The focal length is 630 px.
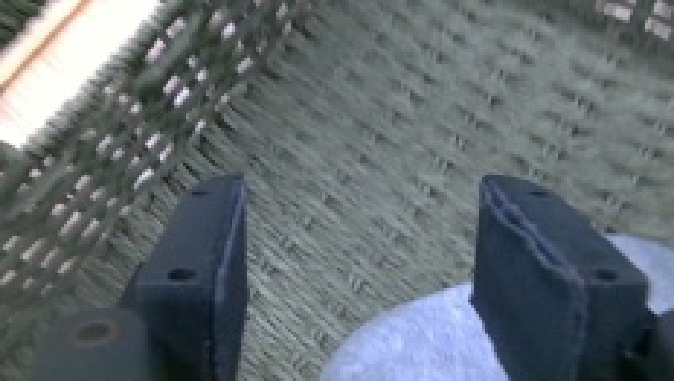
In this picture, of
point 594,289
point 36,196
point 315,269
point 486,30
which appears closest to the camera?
point 594,289

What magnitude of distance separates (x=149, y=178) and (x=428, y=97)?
10.6cm

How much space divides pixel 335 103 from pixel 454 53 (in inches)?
1.89

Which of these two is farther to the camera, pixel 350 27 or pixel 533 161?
pixel 350 27

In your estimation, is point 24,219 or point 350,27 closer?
point 24,219

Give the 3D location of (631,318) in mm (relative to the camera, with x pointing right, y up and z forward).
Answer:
(33, -14, 72)

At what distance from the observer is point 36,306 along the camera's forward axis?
0.215m

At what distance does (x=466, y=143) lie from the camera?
0.224 metres

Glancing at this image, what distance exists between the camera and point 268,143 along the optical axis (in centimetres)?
23.6

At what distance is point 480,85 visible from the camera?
0.231 meters

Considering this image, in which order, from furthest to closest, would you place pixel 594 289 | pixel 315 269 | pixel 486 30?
pixel 486 30, pixel 315 269, pixel 594 289

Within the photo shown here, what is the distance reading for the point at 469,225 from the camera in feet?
0.698

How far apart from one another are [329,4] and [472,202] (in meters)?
0.101

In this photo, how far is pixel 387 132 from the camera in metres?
0.230

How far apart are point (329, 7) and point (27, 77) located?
0.138 metres

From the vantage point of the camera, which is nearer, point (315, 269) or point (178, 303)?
point (178, 303)

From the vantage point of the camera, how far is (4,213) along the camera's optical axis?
0.178m

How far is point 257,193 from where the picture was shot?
0.229 meters

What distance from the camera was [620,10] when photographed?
0.225 meters

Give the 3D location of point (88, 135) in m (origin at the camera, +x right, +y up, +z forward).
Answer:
(-0.076, 0.017, 0.190)

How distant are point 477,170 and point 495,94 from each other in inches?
1.18

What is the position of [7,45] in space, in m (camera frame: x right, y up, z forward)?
(-0.080, 0.035, 0.148)

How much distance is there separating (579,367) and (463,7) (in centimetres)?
19.3
